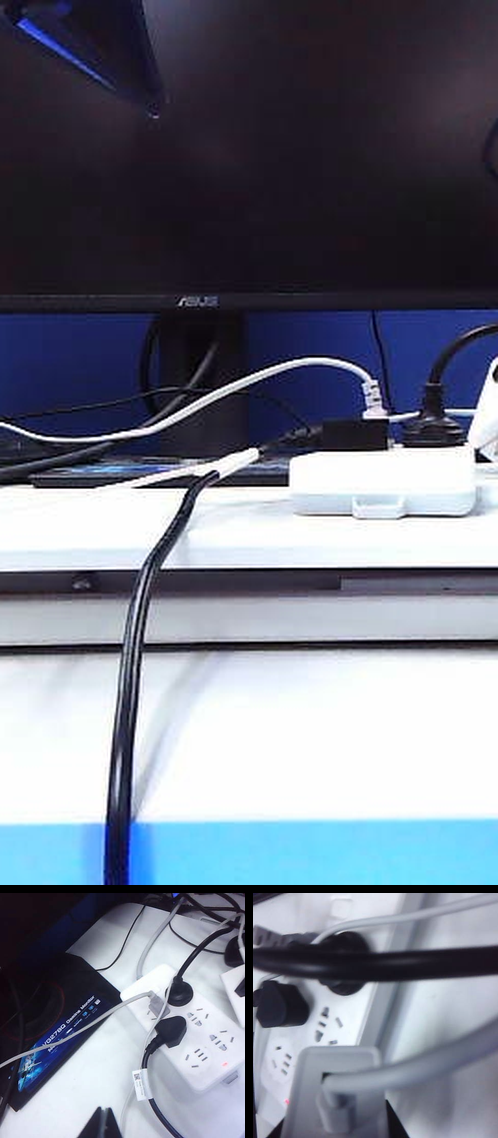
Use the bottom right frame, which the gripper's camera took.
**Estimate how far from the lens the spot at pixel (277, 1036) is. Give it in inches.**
About 7.2 in.

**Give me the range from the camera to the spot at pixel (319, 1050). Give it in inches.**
About 3.7 in.

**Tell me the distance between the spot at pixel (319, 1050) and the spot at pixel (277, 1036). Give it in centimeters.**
About 10.7 cm.

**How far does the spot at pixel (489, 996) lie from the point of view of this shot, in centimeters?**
About 12.1 cm.

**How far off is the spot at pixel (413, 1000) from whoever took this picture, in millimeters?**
About 146 mm.

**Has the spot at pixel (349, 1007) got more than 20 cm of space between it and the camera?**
No.

